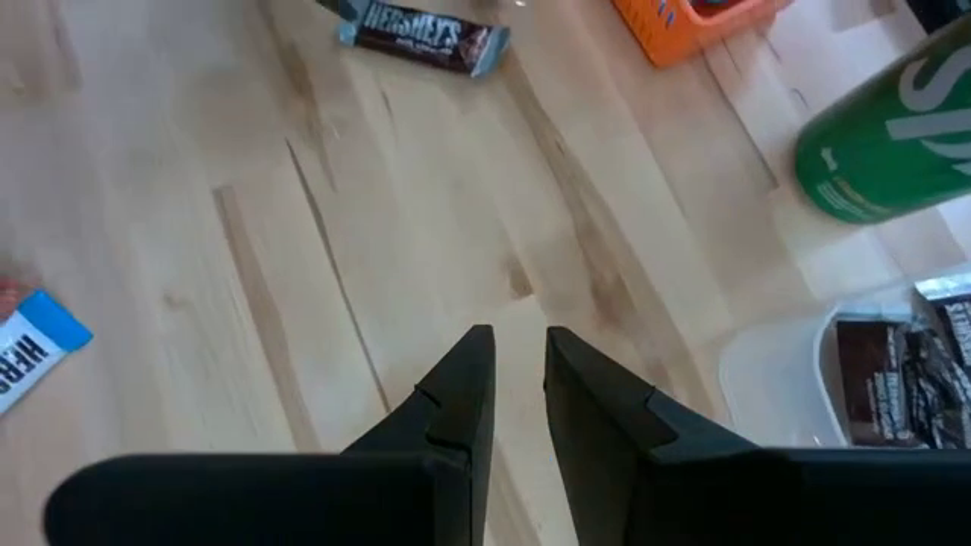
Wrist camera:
Query: alignment move for the orange basket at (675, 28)? I need it in centimeters.
Result: right by 7.9; up by 8.1
Query: I need to know whether the green soda can is less than 8.3 centimetres from the hand's fingertips. Answer yes or no.
Result: no
Query: Still short of the orange basket after the jaws advance 9 centimetres straight ahead? Answer yes or no.
Result: yes
